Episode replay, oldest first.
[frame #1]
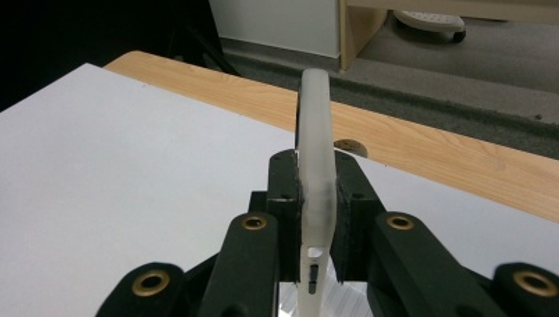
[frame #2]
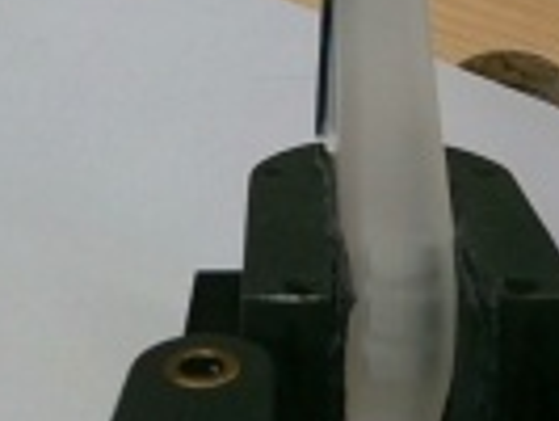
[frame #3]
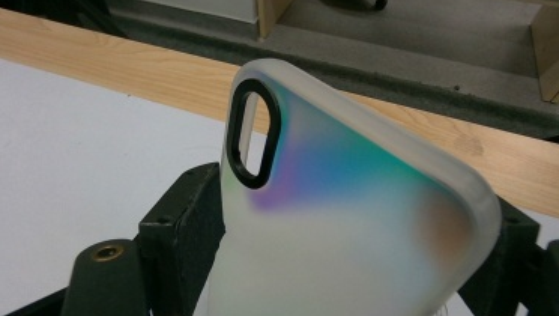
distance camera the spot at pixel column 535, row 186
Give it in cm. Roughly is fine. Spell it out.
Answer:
twenty-five centimetres
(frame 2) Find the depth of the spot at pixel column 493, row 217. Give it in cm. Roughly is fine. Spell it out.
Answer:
nine centimetres
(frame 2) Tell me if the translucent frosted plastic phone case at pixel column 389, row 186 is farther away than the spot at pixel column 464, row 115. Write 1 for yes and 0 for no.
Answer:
0
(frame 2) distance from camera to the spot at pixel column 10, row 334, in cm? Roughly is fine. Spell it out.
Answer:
twenty-five centimetres
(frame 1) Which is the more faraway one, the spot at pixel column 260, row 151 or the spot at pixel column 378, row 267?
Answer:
the spot at pixel column 260, row 151
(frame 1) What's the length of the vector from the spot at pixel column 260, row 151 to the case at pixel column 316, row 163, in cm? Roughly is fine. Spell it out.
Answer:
twenty-seven centimetres
